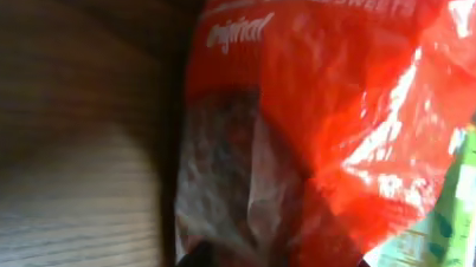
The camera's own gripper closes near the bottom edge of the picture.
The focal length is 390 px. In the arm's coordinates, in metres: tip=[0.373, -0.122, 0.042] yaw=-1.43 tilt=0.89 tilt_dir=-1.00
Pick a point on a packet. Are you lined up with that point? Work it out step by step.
Packet: at (313, 130)
Spot straight below the gripper: (144, 209)
Gap right in the picture ~ -0.004 m
Gap up in the picture ~ 0.036 m
Picture right, in the arm's axes = (cos(yaw), sin(yaw)) = (cos(-1.43), sin(-1.43)) = (0.140, -0.990)
Picture up, in the arm's axes = (-sin(yaw), cos(yaw)) = (0.990, 0.140)
Move = gap right * picture right + gap up * picture up = -0.004 * (0.140, -0.990) + 0.036 * (0.990, 0.140) = (0.035, 0.009) m
Goal = tip + move = (0.373, -0.122) + (0.035, 0.009) = (0.408, -0.113) m
Length of the move = sqrt(0.035**2 + 0.009**2) = 0.036 m
Lined up (within 0.02 m)? 0.036 >= 0.02, so no
